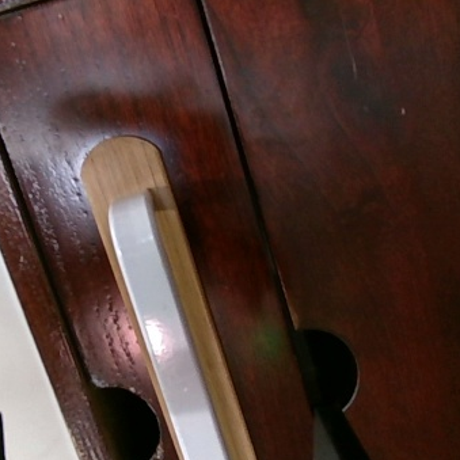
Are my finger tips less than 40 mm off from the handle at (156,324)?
yep
